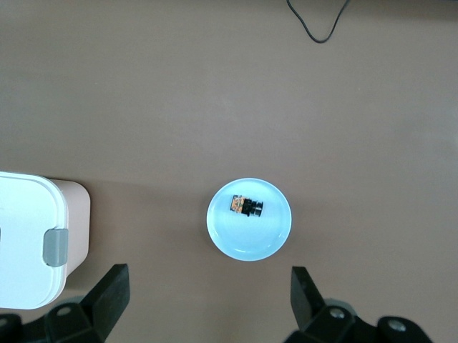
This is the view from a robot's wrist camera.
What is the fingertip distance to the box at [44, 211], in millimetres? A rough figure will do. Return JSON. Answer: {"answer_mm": 436}
